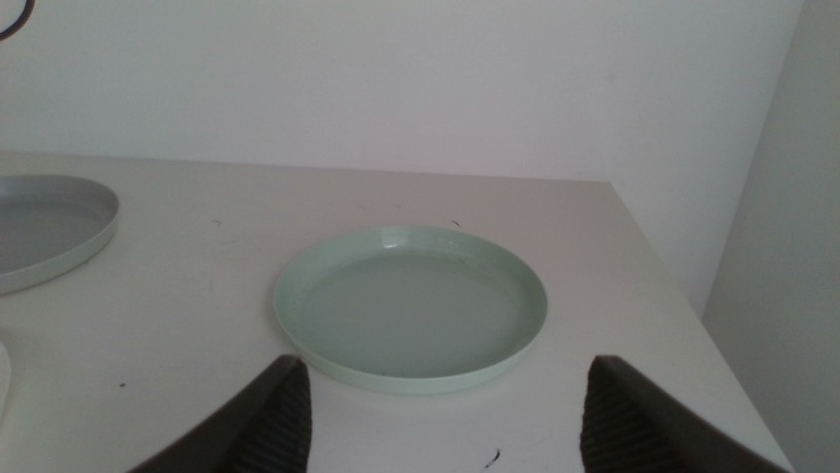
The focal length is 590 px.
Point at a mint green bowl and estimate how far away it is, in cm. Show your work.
Position in the image: (410, 302)
Edges: (276, 310), (545, 310)
Span in the image = 545 - 276 = 269 px
True span ~ 18.1 cm
Depth = focal length * true span / span in the image = 590 * 18.1 / 269 = 39.7 cm
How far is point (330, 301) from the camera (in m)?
0.424
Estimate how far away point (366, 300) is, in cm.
42.9
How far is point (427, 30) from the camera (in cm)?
57.9
